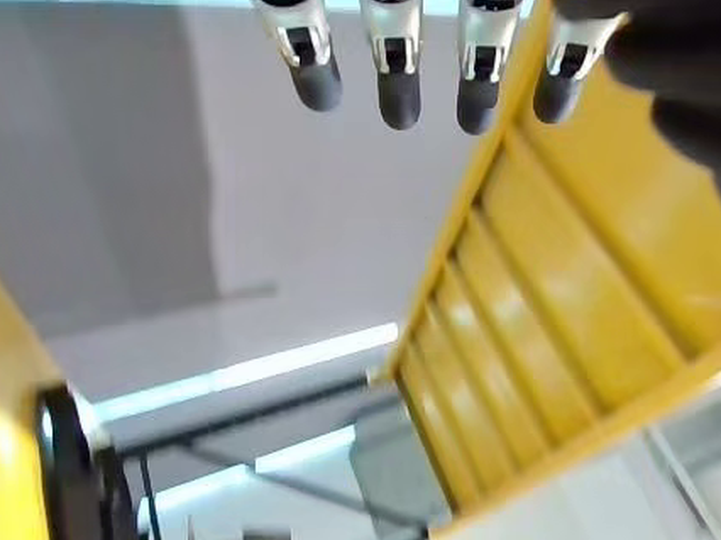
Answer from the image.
Q: Distance of the surface at (679, 34) from camera < 2 cm? Reply YES or NO.
A: NO
Q: How far does the camera sit from the surface at (627, 58)?
A: About 6.3 cm.
Q: What depth does the camera see the surface at (627, 5) at?
A: Somewhere near 5.4 cm.
Q: What distance separates the surface at (638, 2) from the camera?
A: Approximately 5.2 cm.
Q: Could you estimate how far the surface at (699, 104) is from the camera?
A: Its depth is about 6.2 cm.
